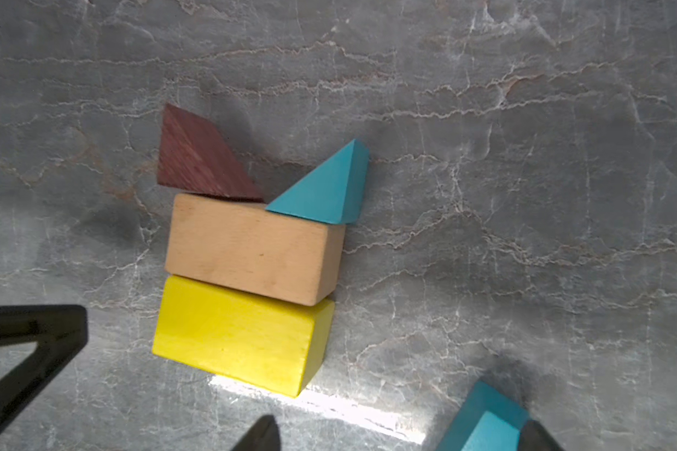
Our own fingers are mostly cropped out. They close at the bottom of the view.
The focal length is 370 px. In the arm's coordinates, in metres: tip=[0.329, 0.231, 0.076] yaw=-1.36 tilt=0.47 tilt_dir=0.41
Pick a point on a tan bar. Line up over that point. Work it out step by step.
Tan bar: at (253, 250)
Spot straight below the gripper: (410, 355)
Gap right in the picture ≈ -0.057 m
Gap up in the picture ≈ 0.044 m
Picture right, in the arm's axes = (cos(yaw), sin(yaw)) = (cos(-1.36), sin(-1.36)) = (0.209, -0.978)
Picture up, in the arm's axes = (-sin(yaw), cos(yaw)) = (0.978, 0.209)
Move = gap right * picture right + gap up * picture up = -0.057 * (0.209, -0.978) + 0.044 * (0.978, 0.209) = (0.031, 0.065) m
New position = tip + move = (0.329, 0.231) + (0.031, 0.065) = (0.360, 0.296) m
Distance to move = sqrt(0.031^2 + 0.065^2) = 0.072 m
Already lined up (within 0.02 m)? 0.072 >= 0.02, so no
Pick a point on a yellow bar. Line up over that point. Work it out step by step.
Yellow bar: at (239, 332)
Spot straight below the gripper: (410, 355)
Gap right in the picture ≈ -0.062 m
Gap up in the picture ≈ 0.014 m
Picture right, in the arm's axes = (cos(yaw), sin(yaw)) = (cos(-1.36), sin(-1.36)) = (0.209, -0.978)
Picture up, in the arm's axes = (-sin(yaw), cos(yaw)) = (0.978, 0.209)
Move = gap right * picture right + gap up * picture up = -0.062 * (0.209, -0.978) + 0.014 * (0.978, 0.209) = (0.001, 0.064) m
New position = tip + move = (0.329, 0.231) + (0.001, 0.064) = (0.330, 0.295) m
Distance to move = sqrt(0.001^2 + 0.064^2) = 0.064 m
Already lined up (within 0.02 m)? 0.064 >= 0.02, so no
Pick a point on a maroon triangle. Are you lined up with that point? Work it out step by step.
Maroon triangle: at (202, 163)
Spot straight below the gripper: (410, 355)
Gap right in the picture ≈ -0.077 m
Gap up in the picture ≈ 0.074 m
Picture right, in the arm's axes = (cos(yaw), sin(yaw)) = (cos(-1.36), sin(-1.36)) = (0.209, -0.978)
Picture up, in the arm's axes = (-sin(yaw), cos(yaw)) = (0.978, 0.209)
Move = gap right * picture right + gap up * picture up = -0.077 * (0.209, -0.978) + 0.074 * (0.978, 0.209) = (0.056, 0.091) m
New position = tip + move = (0.329, 0.231) + (0.056, 0.091) = (0.385, 0.322) m
Distance to move = sqrt(0.056^2 + 0.091^2) = 0.107 m
Lined up (within 0.02 m)? 0.107 >= 0.02, so no
